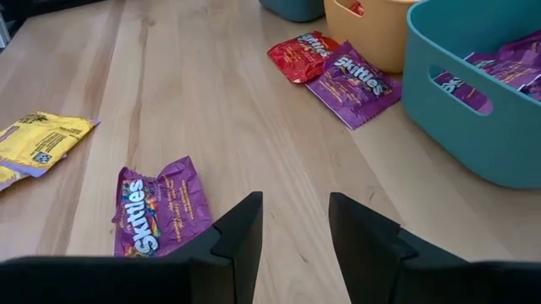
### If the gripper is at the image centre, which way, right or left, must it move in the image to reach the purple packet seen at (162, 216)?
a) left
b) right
a

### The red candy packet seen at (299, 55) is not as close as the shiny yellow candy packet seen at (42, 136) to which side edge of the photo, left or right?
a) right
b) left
b

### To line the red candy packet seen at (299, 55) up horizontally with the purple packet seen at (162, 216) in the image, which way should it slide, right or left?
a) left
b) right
a

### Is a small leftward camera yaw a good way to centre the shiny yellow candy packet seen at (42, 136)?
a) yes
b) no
a

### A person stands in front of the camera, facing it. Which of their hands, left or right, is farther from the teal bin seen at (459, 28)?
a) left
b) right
b

